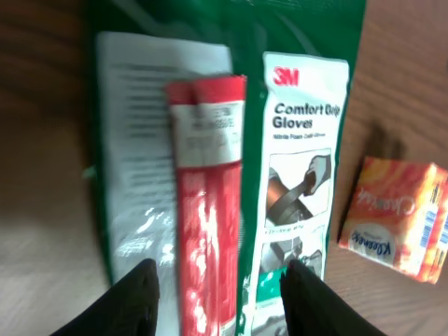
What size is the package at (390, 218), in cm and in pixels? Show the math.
True size: about 6.9 cm
Opposite edges: (377, 261), (409, 163)
Size in the image = sqrt((409 - 377)^2 + (261 - 163)^2) = 103 px
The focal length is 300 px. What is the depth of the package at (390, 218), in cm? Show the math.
Depth = focal length * true size / size in the image = 300 * 6.9 / 103 = 20.1 cm
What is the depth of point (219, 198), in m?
0.128
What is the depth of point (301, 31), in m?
0.134
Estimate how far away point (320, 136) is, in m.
0.155
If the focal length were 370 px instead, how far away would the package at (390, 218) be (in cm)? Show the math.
Depth = focal length * true size / size in the image = 370 * 6.9 / 103 = 24.8 cm
